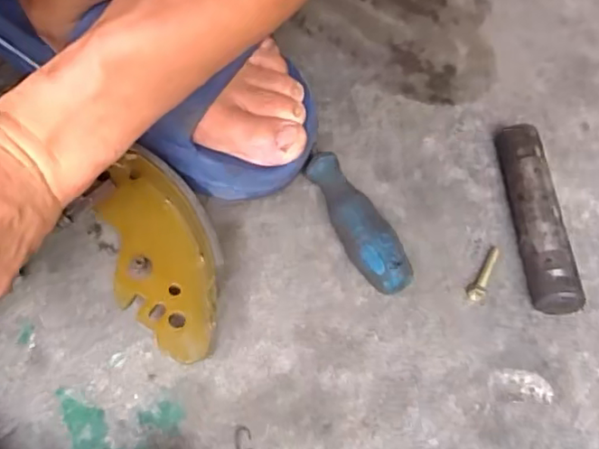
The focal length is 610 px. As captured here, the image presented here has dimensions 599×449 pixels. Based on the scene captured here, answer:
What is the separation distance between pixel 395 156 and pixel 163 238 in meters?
0.17

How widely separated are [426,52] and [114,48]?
0.941 feet

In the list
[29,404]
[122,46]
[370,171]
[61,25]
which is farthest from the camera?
[370,171]

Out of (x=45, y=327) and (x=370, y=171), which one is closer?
(x=45, y=327)

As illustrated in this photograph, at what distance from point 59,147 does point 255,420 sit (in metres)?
0.17

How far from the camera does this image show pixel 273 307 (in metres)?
0.34

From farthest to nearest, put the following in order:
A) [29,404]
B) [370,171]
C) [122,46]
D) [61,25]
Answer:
[370,171] → [61,25] → [29,404] → [122,46]

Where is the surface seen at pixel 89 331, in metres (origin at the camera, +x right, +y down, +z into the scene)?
(-0.115, 0.058, 0.319)

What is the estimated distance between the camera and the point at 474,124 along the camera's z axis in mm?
445

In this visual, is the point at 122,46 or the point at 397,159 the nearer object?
the point at 122,46

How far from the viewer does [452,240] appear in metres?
0.39

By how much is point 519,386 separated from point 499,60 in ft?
0.85

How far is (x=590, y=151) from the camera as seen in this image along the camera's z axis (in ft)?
1.47

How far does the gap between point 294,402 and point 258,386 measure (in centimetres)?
2.0

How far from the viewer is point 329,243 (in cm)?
37.3

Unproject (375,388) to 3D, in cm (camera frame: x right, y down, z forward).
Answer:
(3.8, 8.5, 32.7)

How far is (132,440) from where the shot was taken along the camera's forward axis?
0.29 metres

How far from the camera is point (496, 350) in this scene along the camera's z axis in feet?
1.15

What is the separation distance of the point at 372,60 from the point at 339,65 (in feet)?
0.09

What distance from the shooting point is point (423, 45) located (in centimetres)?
48.4

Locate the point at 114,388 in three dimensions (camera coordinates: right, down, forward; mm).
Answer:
(-96, 85, 305)

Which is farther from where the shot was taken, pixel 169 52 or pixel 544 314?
pixel 544 314

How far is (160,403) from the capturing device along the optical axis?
0.30 m
